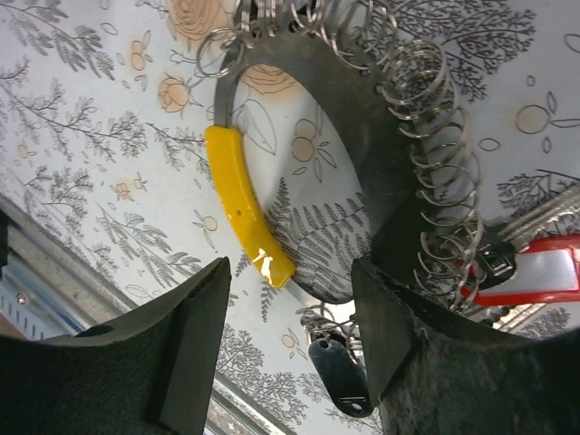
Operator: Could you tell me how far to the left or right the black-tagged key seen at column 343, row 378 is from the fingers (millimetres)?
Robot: right: 25
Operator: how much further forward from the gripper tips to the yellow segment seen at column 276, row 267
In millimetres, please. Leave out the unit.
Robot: 10
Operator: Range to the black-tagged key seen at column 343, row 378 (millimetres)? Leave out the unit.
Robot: 173
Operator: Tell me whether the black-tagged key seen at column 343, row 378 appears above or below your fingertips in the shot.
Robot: below
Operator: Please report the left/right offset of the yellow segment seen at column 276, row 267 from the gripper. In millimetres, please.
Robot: left: 7
